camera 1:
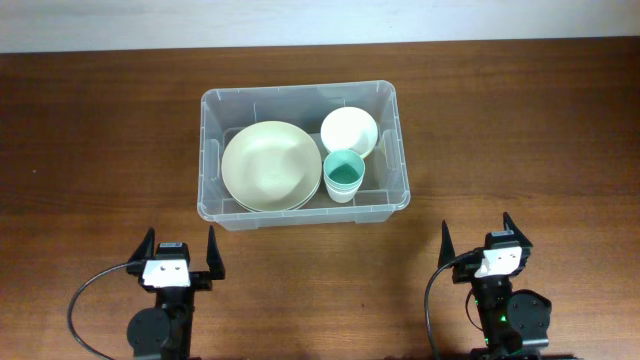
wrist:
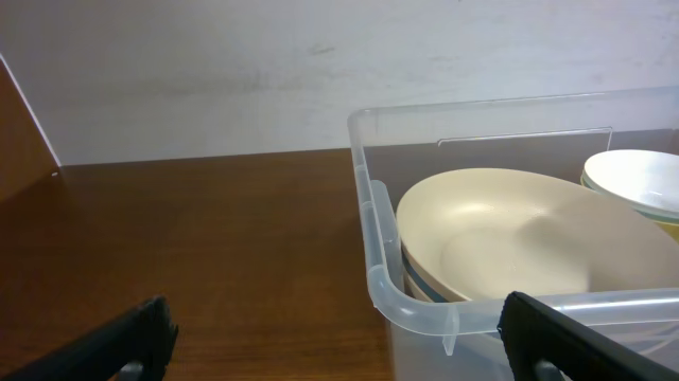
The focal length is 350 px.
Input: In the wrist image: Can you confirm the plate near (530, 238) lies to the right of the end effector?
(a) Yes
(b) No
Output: a
